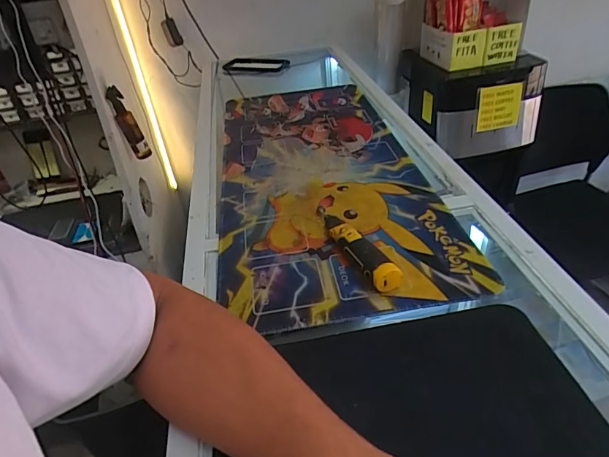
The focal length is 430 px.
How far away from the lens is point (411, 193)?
0.59m

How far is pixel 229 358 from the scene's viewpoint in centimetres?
30.7

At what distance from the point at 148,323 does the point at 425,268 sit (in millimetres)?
289

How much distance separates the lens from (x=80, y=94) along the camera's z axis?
1024 mm

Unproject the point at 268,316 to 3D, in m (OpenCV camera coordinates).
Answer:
(-0.037, 0.089, 0.435)

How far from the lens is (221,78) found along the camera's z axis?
115.8cm

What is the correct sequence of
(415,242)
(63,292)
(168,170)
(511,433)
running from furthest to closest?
(168,170)
(415,242)
(511,433)
(63,292)

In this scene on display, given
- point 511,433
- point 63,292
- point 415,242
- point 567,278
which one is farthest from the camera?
point 415,242

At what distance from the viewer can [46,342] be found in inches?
9.92

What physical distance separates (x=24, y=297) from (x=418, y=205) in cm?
45.2

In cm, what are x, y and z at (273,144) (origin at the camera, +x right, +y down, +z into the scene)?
(-5.4, -14.6, 73.8)

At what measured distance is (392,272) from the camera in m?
0.43

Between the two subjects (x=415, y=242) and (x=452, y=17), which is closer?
(x=415, y=242)

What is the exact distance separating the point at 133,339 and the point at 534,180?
5.505ft

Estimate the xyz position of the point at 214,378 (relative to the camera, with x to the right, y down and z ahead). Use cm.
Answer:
(-6.3, 10.6, 30.1)

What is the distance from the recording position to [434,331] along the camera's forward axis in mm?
406

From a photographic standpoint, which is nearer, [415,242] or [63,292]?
[63,292]

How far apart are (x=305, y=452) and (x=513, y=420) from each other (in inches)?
6.94

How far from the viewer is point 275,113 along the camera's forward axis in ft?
2.73

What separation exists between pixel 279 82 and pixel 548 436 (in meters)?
0.94

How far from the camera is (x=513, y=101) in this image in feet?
3.54

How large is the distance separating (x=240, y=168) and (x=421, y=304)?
371 mm

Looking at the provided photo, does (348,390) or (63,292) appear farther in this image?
(348,390)
